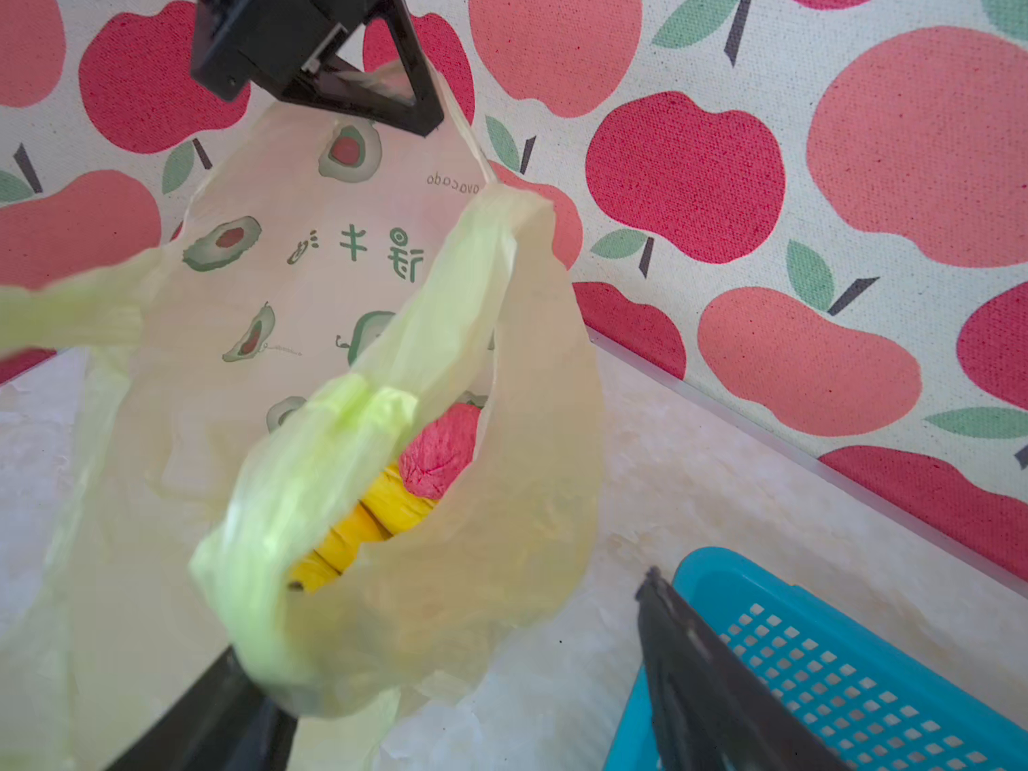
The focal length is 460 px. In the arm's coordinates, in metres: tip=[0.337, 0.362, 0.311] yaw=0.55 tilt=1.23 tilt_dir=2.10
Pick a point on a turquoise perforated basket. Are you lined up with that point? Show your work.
Turquoise perforated basket: pixel (884, 710)
Where the gripper would land, going straight down: (448, 753)
Offset right in the image ≈ 0.258 m
Offset up in the image ≈ 0.011 m
Image right, in the arm's axes = (cos(yaw), sin(yaw)) = (cos(0.55), sin(0.55)) = (0.853, 0.523)
Image up, in the arm's axes = (-sin(yaw), cos(yaw)) = (-0.523, 0.853)
Move = offset right × image right + offset up × image up = 0.258 × (0.853, 0.523) + 0.011 × (-0.523, 0.853) = (0.214, 0.144) m
Target = tip + move = (0.337, 0.362) + (0.214, 0.144) = (0.551, 0.506) m
Length of the move = √(0.214² + 0.144²) = 0.258 m
Lined up (within 0.02 m)? 0.258 ≥ 0.02, so no
